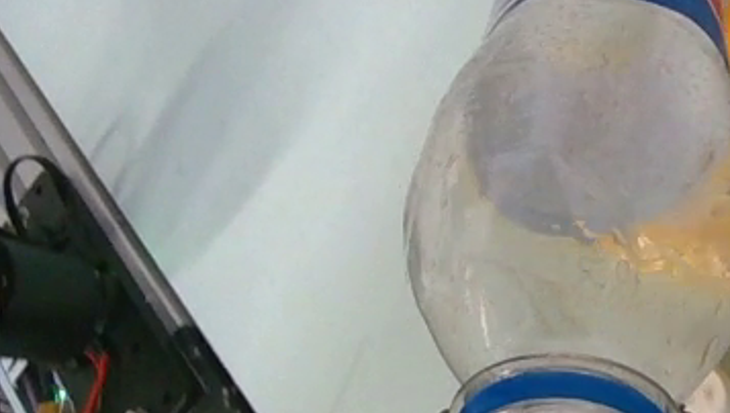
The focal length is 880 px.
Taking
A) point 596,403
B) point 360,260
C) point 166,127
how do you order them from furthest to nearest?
point 166,127 → point 360,260 → point 596,403

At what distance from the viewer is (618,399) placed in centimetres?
11.2

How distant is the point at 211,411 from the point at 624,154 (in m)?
0.378

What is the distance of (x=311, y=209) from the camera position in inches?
18.56

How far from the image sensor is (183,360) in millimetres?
495

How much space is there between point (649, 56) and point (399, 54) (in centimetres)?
32.3

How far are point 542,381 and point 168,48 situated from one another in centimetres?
49.0

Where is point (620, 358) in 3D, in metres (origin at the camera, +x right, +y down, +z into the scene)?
(0.037, 0.022, 0.125)

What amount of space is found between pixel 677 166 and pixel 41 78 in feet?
1.884

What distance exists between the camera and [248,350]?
18.64 inches

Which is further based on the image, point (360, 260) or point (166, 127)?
point (166, 127)

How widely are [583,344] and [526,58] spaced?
0.051 meters

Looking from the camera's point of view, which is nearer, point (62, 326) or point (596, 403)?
point (596, 403)

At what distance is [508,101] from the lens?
145 mm

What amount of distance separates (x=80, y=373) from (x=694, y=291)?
0.457 meters

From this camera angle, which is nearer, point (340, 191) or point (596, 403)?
point (596, 403)

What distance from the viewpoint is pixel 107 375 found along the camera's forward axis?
0.519 metres

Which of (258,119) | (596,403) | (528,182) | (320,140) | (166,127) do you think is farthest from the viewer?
(166,127)

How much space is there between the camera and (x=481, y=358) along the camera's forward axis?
5.21 inches

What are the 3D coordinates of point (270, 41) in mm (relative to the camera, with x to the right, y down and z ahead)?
(-48, -88, 521)

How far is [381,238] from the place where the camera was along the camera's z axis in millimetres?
439

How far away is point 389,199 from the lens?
1.450 ft

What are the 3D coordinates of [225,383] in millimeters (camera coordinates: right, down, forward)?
(-71, 93, 479)
